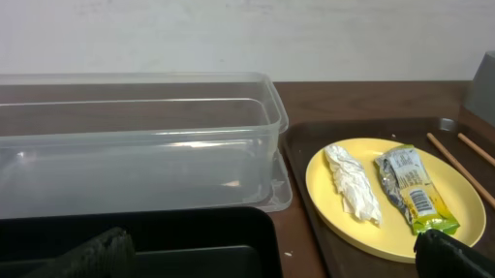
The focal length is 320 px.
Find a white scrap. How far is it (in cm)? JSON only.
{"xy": [361, 205], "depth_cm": 31.5}
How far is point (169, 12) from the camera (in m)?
0.518
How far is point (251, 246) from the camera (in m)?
0.281
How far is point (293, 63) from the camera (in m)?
0.602
